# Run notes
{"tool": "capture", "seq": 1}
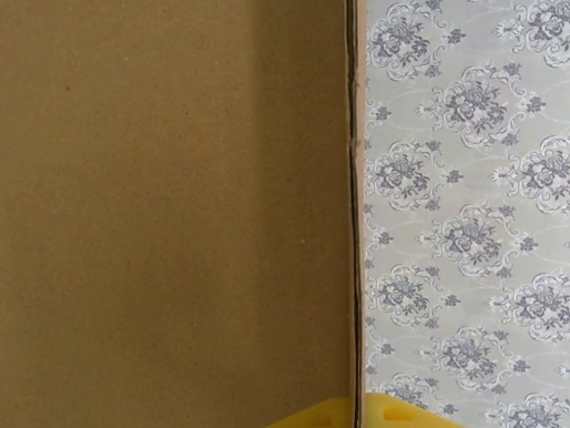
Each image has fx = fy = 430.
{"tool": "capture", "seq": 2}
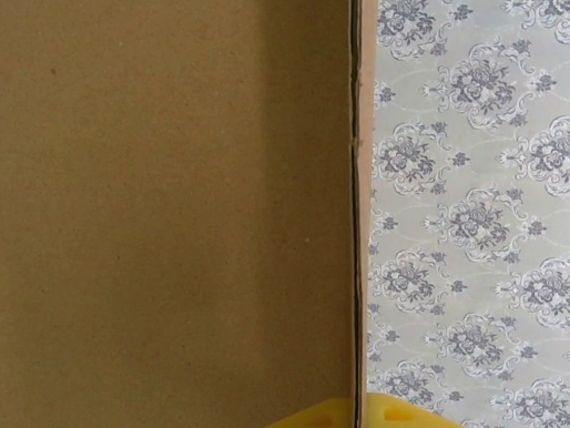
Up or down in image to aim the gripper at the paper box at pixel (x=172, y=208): up
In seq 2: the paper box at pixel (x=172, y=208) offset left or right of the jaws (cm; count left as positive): 5.0
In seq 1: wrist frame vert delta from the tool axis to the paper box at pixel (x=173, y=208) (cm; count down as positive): -3.2
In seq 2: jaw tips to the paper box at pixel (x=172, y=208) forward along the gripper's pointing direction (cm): 4.4
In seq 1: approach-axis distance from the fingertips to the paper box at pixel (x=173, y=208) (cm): 4.5
